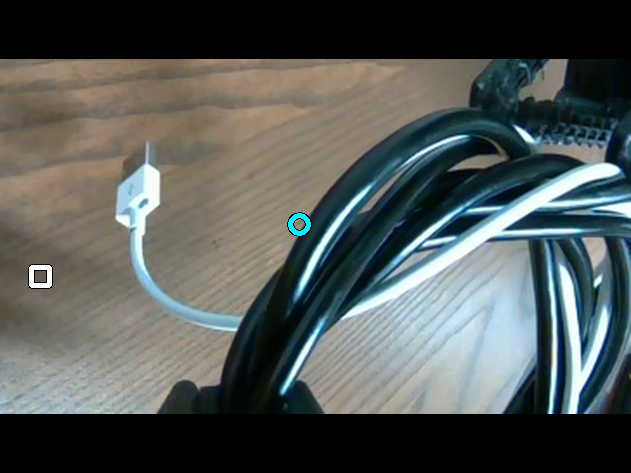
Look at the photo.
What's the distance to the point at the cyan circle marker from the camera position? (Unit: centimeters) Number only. 28.2
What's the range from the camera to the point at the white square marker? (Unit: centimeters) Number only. 18.0
